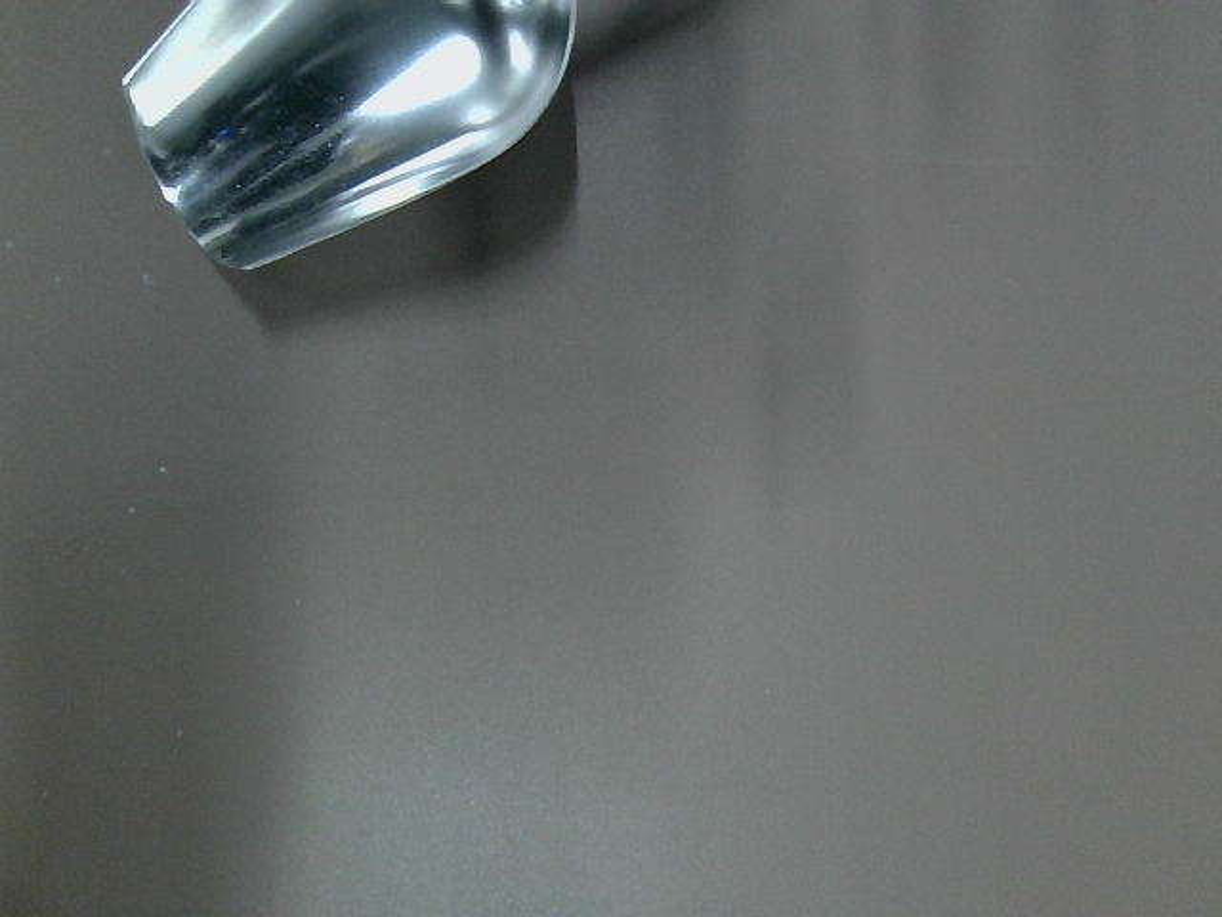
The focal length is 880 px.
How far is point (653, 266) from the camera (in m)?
0.312
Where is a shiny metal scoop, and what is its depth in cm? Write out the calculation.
Location: (294, 119)
Endpoints: (138, 134), (522, 134)
Size in the image = 522 − 138 = 384 px
Real size ≈ 12.3 cm
Depth = focal length × real size / size in the image = 880 × 12.3 / 384 = 28.2 cm
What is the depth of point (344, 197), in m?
0.274
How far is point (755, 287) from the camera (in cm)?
31.6
